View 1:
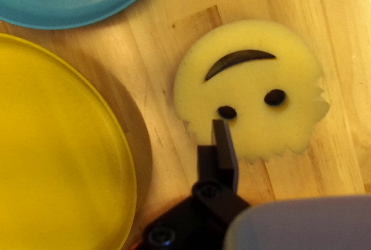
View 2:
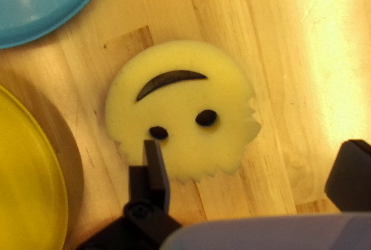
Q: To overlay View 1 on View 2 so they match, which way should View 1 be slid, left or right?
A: left
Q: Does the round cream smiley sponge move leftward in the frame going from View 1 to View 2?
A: yes
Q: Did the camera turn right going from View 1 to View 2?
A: yes
